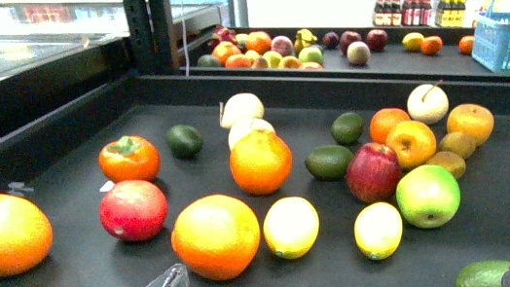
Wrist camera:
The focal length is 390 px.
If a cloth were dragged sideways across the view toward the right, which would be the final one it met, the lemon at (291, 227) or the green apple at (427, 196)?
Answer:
the green apple
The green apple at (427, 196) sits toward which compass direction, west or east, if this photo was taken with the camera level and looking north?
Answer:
east
